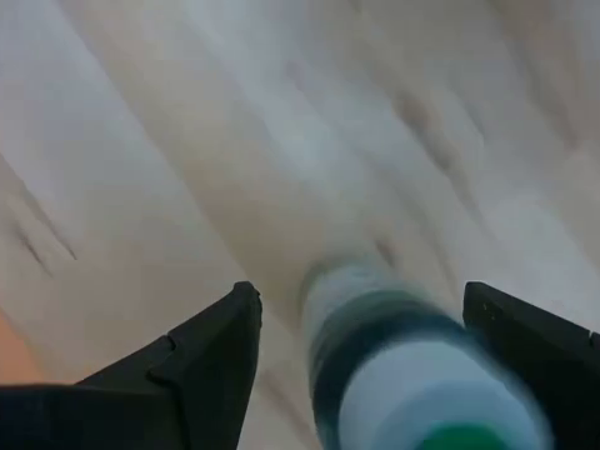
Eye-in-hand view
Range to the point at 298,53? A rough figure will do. 14 cm
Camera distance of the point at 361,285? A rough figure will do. 15 cm
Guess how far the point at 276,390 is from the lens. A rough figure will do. 15 cm
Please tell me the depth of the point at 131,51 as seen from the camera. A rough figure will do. 14 cm
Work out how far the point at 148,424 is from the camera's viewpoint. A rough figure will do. 5 cm
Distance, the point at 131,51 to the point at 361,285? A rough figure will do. 11 cm
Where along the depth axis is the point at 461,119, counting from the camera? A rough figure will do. 14 cm
